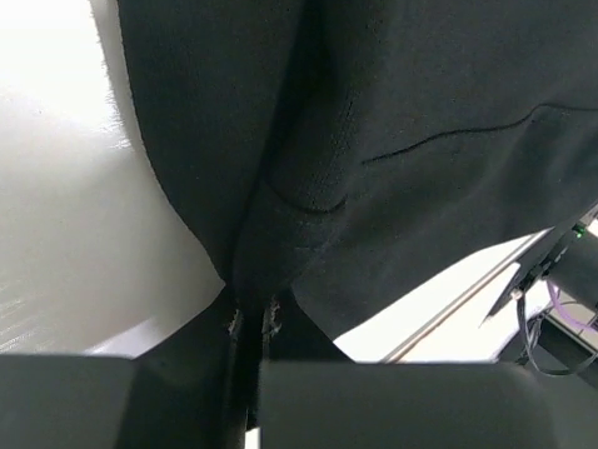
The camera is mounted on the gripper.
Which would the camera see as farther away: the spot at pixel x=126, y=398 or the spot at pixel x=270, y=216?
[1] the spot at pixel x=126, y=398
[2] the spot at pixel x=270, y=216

[2] the spot at pixel x=270, y=216

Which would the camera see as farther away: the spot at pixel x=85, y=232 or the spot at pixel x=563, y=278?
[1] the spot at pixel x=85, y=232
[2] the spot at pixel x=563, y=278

[2] the spot at pixel x=563, y=278

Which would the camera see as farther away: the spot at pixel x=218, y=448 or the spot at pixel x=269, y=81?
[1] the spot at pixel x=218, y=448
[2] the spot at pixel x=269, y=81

[2] the spot at pixel x=269, y=81

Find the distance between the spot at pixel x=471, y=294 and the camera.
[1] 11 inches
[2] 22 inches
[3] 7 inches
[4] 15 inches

[4] 15 inches

